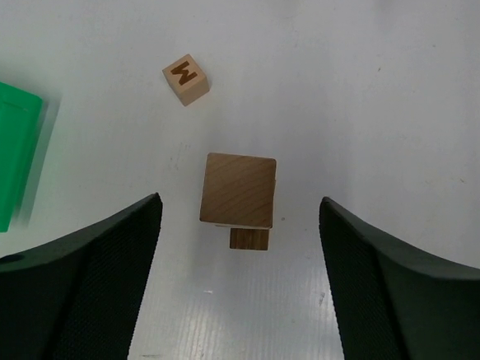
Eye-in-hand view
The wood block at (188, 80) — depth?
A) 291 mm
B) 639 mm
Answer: A)
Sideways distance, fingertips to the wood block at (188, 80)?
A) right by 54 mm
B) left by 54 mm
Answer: B)
